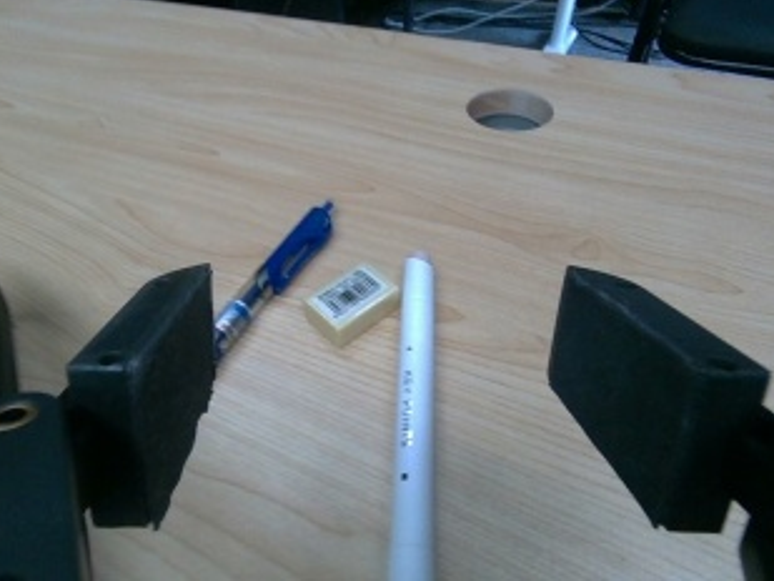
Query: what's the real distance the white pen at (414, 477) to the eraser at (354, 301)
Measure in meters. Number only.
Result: 0.072
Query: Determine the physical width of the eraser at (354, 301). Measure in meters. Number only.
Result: 0.023
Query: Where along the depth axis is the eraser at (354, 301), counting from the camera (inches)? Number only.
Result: 8.3
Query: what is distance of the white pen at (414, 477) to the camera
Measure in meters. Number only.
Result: 0.162
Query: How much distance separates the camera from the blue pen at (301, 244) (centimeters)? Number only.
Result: 24.3
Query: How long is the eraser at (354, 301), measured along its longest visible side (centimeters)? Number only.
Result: 3.4
